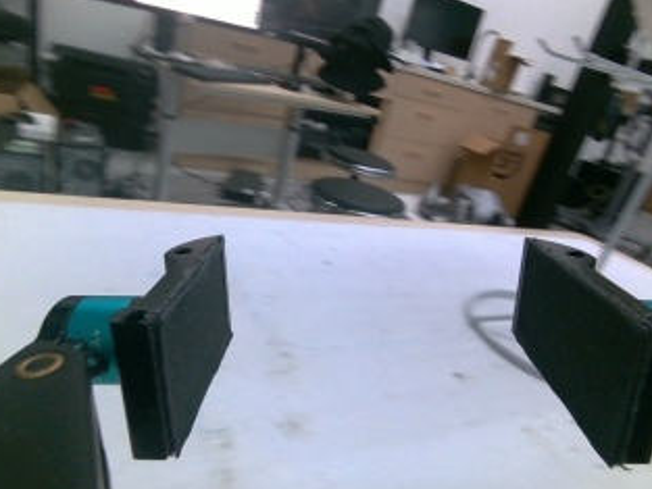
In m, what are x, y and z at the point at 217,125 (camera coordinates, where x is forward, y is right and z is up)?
(1.937, -0.462, 0.508)

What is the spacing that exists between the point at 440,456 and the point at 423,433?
15 mm

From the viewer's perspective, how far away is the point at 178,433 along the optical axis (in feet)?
0.243

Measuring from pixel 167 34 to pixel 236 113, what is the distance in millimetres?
967

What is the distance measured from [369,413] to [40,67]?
9.760 ft

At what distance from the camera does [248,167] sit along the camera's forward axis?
2795mm

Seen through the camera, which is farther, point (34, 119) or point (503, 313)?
point (34, 119)

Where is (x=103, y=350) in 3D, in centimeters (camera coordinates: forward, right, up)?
(7.5, -3.7, -1.8)

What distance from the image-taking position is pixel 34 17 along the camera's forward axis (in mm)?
2533

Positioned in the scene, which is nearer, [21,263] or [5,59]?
[21,263]

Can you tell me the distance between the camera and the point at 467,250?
1.757ft

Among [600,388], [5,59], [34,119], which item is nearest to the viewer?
[600,388]

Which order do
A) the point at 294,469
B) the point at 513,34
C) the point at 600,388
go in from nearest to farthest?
the point at 600,388 < the point at 294,469 < the point at 513,34

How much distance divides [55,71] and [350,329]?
2.764m

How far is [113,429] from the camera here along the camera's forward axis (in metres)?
0.203

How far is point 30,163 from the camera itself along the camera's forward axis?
4.238 feet

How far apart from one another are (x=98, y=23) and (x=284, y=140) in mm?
1540

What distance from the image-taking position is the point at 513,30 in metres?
3.453

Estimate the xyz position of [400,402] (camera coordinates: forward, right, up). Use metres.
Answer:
(0.265, 0.044, -0.093)

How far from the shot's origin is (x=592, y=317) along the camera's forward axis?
0.078m

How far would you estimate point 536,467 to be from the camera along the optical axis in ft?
0.795

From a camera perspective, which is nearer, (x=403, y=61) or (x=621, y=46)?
(x=621, y=46)

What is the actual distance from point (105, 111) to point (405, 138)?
1.946 meters
